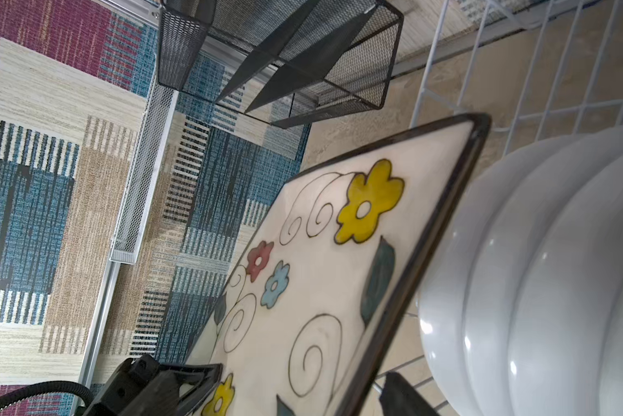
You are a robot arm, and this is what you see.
- How far sideways, vertically and forward or back is the round plate at [574, 281] from the tool tip?
- 5.0 inches to the right, then 0.7 inches up, then 1.5 inches forward
- find the forward offset of the square flowered plate at [323, 281] from the fingertips along the gripper's pointing direction
- around 2.6 inches
- Sideways adjustment for the square flowered plate at [323, 281]?
- 0.9 inches to the right
